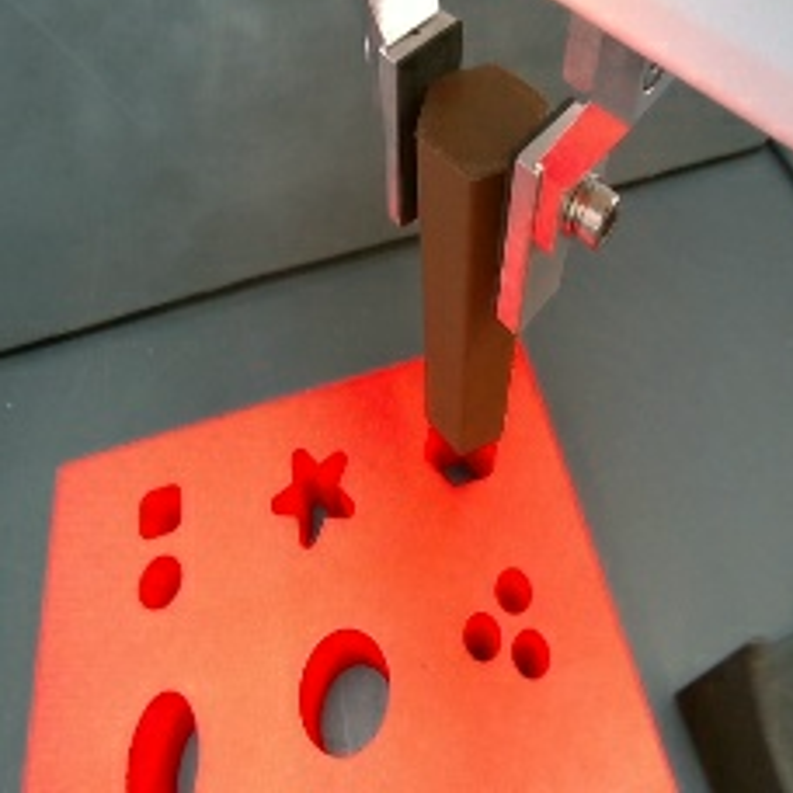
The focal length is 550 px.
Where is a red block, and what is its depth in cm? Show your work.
Pixel: (189, 586)
Edges: (50, 575), (603, 575)
Size in pixels = 603 - 50 = 553 px
Actual size ~ 23.5 cm
Depth = focal length * actual size / size in pixels = 550 * 23.5 / 553 = 23.4 cm
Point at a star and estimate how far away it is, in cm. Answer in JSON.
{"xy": [314, 488], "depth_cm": 26.8}
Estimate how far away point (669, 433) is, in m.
0.317
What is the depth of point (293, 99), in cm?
34.6
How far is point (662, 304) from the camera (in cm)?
36.0
